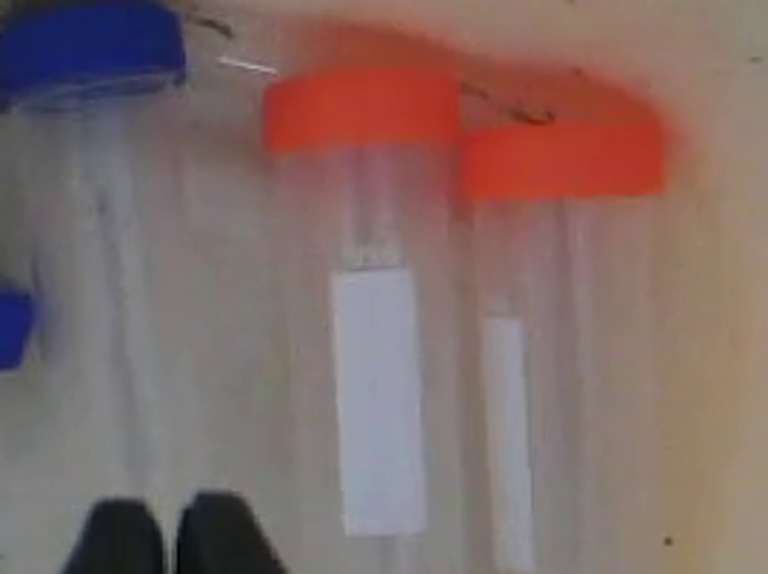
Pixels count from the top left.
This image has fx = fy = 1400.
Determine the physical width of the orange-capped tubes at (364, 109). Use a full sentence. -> The span of the orange-capped tubes at (364, 109) from edge to edge is 1.6 cm.
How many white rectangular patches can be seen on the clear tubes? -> There are two white rectangular patches on the tubes.
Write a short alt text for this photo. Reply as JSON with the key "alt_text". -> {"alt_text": "Clear tubes with orange and blue caps lying on a pale surface, with dark gripper tips at the bottom edge."}
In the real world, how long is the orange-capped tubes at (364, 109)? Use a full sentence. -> At its longest, the orange-capped tubes at (364, 109) measures roughly 3.4 cm.
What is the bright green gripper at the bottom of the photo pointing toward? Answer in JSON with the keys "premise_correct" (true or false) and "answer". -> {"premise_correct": false, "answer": "The gripper tips at the bottom are black or dark grey, not bright green. They point up toward the clear tubes."}
